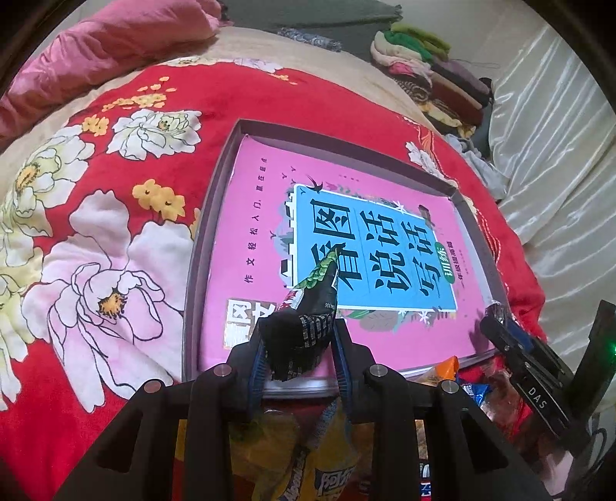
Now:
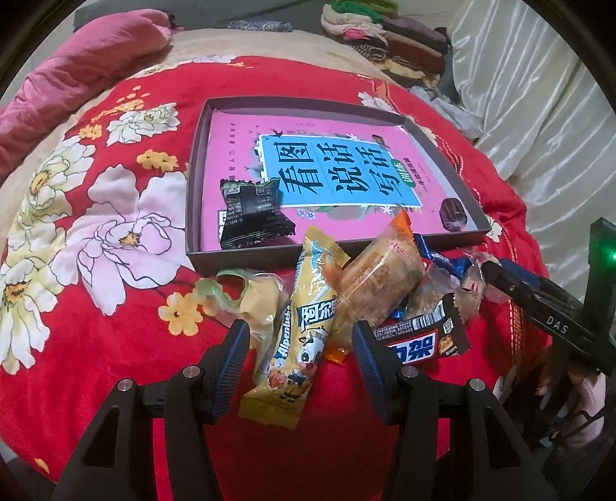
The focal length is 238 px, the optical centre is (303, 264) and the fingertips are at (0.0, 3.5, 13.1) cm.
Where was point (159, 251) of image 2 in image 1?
[147, 336]
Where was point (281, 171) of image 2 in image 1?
[315, 248]
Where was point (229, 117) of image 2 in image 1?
[261, 149]
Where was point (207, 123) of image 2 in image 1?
[233, 151]
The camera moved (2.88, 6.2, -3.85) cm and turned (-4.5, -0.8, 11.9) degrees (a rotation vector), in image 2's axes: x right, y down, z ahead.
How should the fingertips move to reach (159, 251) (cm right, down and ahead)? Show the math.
Match in image 1: (147, 336)
Lens distortion: too large to triangulate
Estimated depth ≈ 15.9 cm
Right of the camera ≈ -11.0 cm
Down from the camera ≈ -1.0 cm
Offset = (right, down, depth) − fingertips = (-11.0, -1.0, 15.9) − (0.0, 3.5, 13.1) = (-11.0, -4.5, 2.8) cm
Between the fingers? no
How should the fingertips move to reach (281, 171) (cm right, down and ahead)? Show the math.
Match in image 1: (315, 248)
Lens distortion: too large to triangulate
Estimated depth ≈ 21.9 cm
Right of the camera ≈ -2.1 cm
Down from the camera ≈ -9.0 cm
Offset = (right, down, depth) − fingertips = (-2.1, -9.0, 21.9) − (0.0, 3.5, 13.1) = (-2.1, -12.5, 8.8) cm
Between the fingers? no
